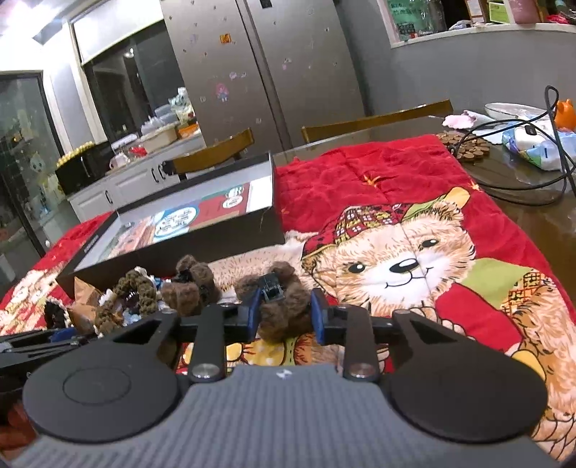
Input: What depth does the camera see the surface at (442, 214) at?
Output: Roughly 21.2 cm from the viewpoint.
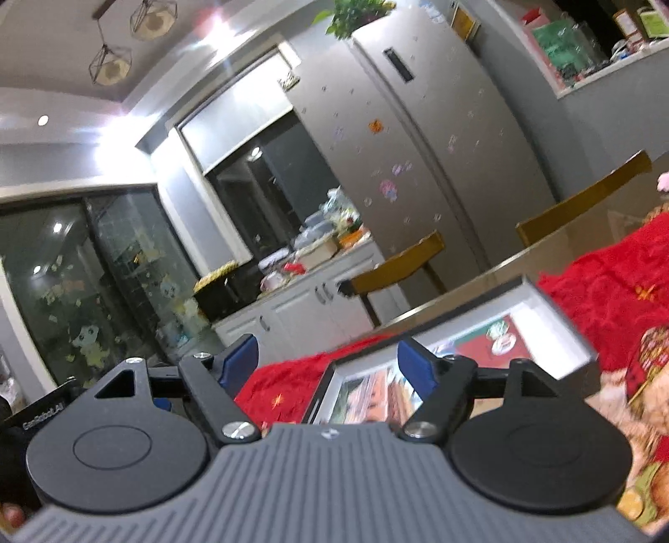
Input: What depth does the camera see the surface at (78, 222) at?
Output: Roughly 158.5 cm from the viewpoint.
